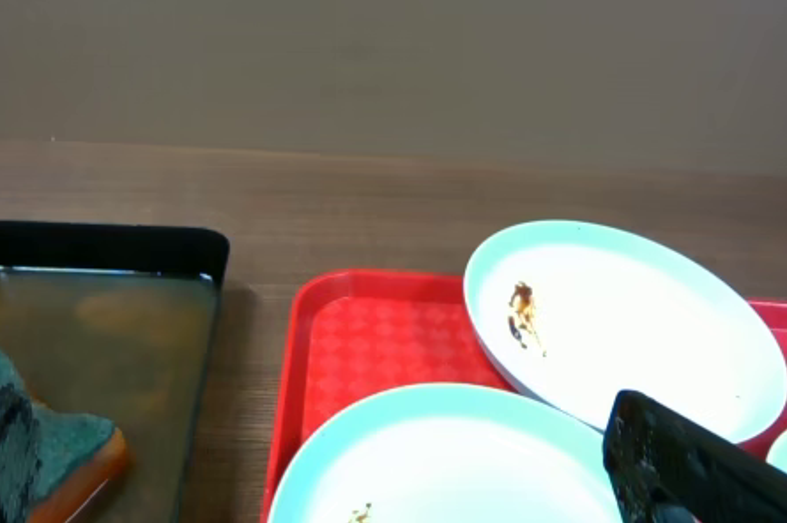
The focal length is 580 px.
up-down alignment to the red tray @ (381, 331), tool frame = down by 0.152 meters
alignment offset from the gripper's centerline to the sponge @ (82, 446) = left by 0.103 meters, then down by 0.124 meters
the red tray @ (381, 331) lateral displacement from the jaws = right by 0.038 meters
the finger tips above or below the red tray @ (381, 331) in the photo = below
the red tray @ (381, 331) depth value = 0.365 meters
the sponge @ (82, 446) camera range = 0.247 meters
